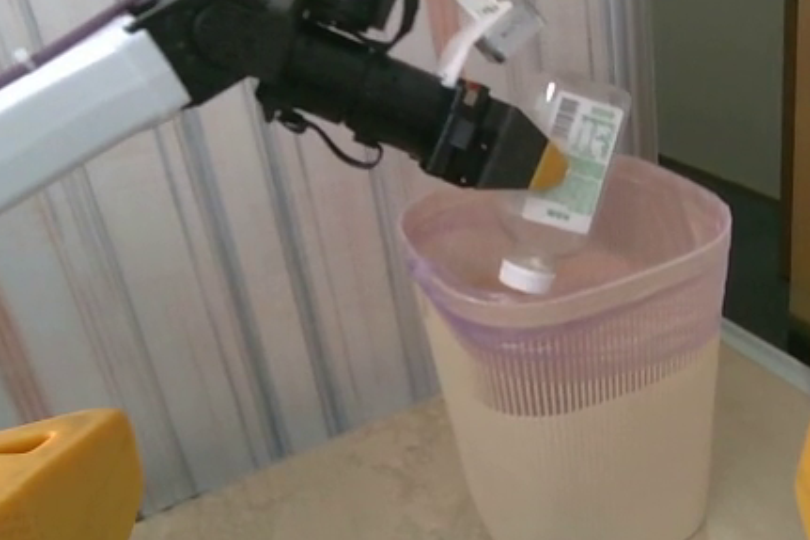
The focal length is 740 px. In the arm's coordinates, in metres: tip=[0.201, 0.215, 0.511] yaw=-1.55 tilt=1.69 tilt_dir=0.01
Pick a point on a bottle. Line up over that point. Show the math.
Bottle: pixel (581, 111)
Going straight down, the gripper lands: below the image
Error right in the image ≈ 0.067 m
Error up in the image ≈ 0.425 m
Image right, in the arm's axes = (cos(yaw), sin(yaw)) = (cos(-1.55), sin(-1.55)) = (0.021, -1.000)
Image up, in the arm's axes = (-sin(yaw), cos(yaw)) = (1.000, 0.021)
Move = error right × image right + error up × image up = 0.067 × (0.021, -1.000) + 0.425 × (1.000, 0.021) = (0.426, -0.058) m
New position = tip + move = (0.201, 0.215) + (0.426, -0.058) = (0.627, 0.157) m
Distance to move = √(0.426² + (-0.058)²) = 0.430 m
Already lined up (within 0.02 m)? 0.430 ≥ 0.02, so no
